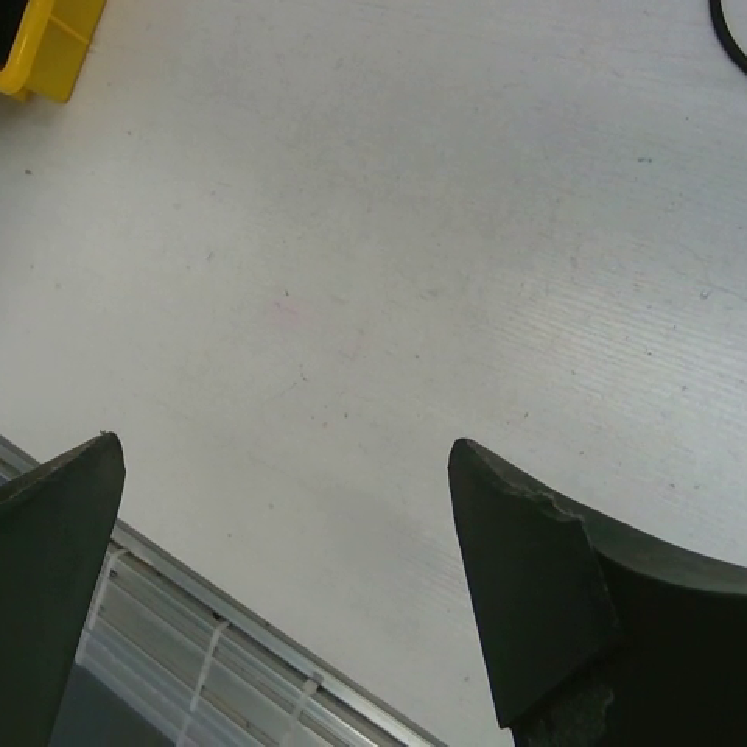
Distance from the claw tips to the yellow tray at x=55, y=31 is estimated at 44cm.
